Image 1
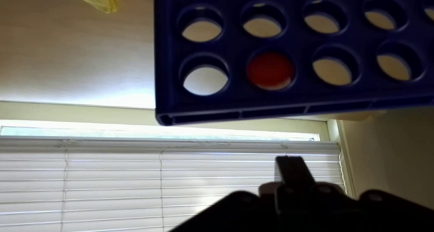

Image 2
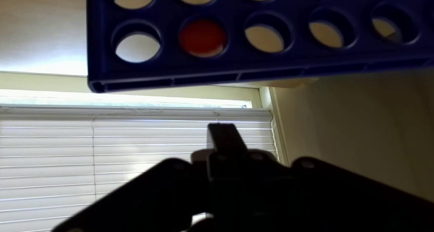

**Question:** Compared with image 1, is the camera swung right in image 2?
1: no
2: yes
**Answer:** 2

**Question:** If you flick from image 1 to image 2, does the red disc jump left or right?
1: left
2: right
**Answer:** 1

